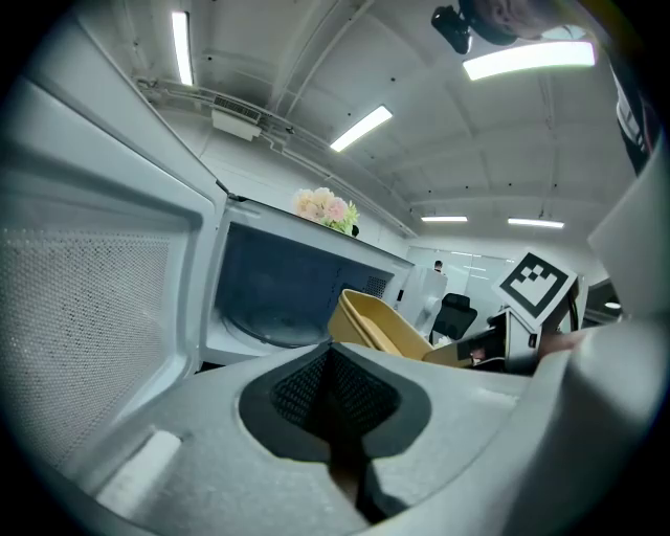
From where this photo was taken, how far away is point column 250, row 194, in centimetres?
around 294.9 cm
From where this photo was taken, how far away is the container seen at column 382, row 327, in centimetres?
around 24.0 cm
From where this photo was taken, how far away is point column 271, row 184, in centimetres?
around 310.3 cm
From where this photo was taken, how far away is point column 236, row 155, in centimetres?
around 260.9 cm
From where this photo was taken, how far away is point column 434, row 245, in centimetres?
around 470.6 cm
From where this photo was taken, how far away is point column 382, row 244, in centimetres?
around 498.2 cm
